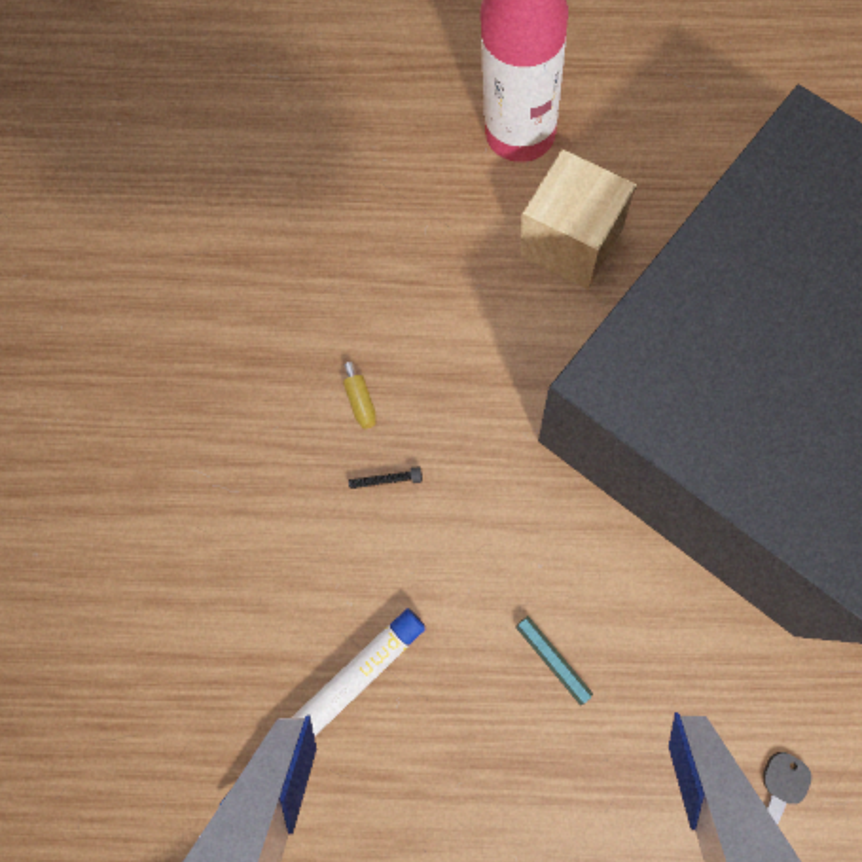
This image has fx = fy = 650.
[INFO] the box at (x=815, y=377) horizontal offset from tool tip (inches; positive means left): -5.5
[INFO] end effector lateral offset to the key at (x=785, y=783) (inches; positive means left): -5.8
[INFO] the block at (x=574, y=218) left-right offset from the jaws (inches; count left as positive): -1.8
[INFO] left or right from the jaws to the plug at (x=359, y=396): left
